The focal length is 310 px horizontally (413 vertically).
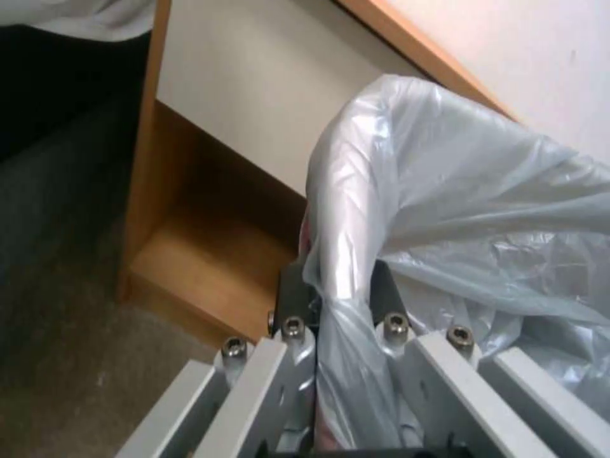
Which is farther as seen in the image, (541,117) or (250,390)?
(541,117)

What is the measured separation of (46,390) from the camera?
0.38 meters

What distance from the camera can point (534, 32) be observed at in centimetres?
56.2

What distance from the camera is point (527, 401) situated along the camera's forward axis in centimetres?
7.5

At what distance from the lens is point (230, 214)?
2.045 ft

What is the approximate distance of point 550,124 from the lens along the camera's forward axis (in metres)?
0.63

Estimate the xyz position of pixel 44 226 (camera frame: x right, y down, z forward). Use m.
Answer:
(-0.392, -0.006, 0.462)

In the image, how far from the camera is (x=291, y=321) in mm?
105

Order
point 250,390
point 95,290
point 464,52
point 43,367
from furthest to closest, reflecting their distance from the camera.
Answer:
point 464,52 → point 95,290 → point 43,367 → point 250,390

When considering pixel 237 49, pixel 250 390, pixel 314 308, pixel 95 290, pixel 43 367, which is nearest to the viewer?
pixel 250 390

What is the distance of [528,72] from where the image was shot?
591 mm

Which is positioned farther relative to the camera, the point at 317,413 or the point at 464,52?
the point at 464,52

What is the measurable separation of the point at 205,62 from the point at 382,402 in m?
0.31

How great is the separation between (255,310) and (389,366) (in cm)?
44.8

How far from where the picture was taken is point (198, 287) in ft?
1.62

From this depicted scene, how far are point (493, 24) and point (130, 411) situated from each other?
75.7 cm

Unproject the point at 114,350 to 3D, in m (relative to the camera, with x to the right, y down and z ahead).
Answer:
(-0.271, 0.128, 0.440)

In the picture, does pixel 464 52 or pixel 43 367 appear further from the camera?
pixel 464 52

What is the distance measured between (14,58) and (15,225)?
0.680 feet

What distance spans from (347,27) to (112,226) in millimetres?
473

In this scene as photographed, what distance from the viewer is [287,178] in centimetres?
36.0

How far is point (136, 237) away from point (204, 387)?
0.42 m

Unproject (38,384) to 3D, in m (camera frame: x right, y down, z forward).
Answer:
(-0.328, 0.141, 0.378)
